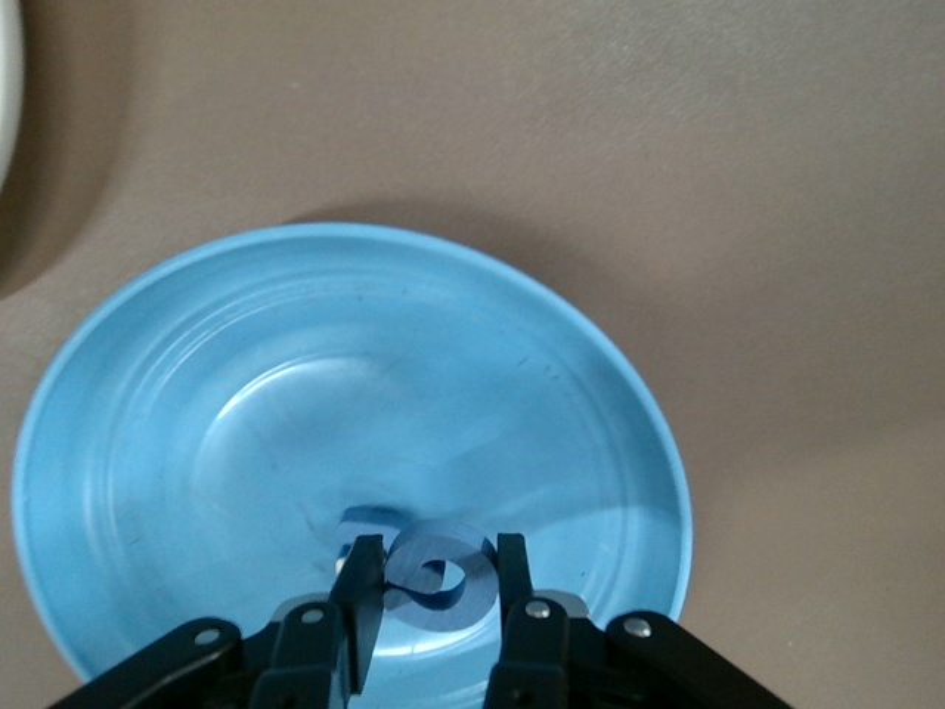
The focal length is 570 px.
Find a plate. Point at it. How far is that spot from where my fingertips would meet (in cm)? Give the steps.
Where the fingertips would meet: pixel (438, 564), depth ≈ 16.4 cm
Plate: pixel (287, 377), depth ≈ 17.4 cm
Forward = object depth - fingertip depth = 17.4 - 16.4 = 1.0 cm
Right of the fingertips ≈ -4.7 cm
Down from the fingertips ≈ -5.3 cm
Distance = √(forward² + right² + down²) = √(1.0² + (-4.7)² + (-5.3)²) = 7.2 cm
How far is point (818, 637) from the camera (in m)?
0.208
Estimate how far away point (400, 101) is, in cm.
15.6
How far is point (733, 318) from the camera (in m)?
0.173
